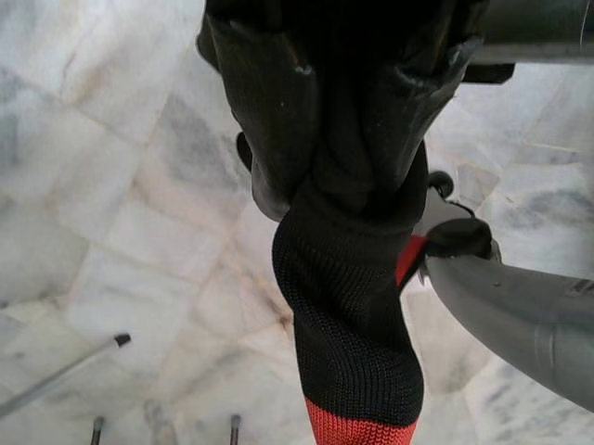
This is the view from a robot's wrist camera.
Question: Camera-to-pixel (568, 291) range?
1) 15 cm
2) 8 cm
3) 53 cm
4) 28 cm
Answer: 4

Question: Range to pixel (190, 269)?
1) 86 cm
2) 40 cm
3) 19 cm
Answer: 1

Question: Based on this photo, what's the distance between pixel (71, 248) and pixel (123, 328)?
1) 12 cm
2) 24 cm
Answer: 2

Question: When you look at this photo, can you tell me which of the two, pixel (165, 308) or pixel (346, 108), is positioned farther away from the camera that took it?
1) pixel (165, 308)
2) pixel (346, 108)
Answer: 1

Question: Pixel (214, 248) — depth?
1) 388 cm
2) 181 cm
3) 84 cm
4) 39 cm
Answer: 3

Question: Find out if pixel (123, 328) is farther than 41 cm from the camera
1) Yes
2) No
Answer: 1

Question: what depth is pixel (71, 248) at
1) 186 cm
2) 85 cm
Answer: 2

